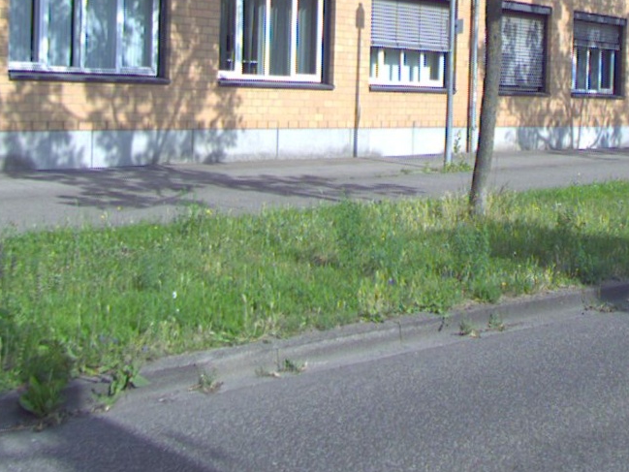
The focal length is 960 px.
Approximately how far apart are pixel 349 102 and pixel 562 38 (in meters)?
7.57

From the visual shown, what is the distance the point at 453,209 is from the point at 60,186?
15.2 ft

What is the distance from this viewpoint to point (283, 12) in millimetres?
17415

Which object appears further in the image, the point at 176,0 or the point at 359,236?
the point at 176,0

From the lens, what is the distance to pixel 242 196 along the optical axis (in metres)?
11.4

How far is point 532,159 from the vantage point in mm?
18614

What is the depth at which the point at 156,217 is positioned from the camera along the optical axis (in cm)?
868

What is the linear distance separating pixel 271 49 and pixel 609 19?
11597mm

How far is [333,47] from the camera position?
17.6 meters

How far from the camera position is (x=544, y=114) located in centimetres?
2276

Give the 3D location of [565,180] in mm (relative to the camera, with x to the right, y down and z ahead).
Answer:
(3892, -838, 14980)

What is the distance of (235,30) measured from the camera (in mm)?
20126

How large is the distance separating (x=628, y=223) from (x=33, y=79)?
8.17 meters

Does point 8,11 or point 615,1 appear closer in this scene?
point 8,11

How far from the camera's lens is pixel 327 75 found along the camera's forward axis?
17.8m

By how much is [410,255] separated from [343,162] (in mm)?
8407

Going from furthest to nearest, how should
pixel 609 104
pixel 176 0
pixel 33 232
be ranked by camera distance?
pixel 609 104 → pixel 176 0 → pixel 33 232

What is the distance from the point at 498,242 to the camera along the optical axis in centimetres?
875

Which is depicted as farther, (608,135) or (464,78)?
(608,135)

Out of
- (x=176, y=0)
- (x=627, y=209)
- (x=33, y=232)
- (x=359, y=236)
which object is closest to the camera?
(x=33, y=232)

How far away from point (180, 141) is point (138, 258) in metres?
8.18

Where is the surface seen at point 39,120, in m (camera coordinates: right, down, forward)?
(-3.92, -1.58, 13.56)

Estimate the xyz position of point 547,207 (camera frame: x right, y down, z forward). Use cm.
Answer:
(268, -32, 1118)
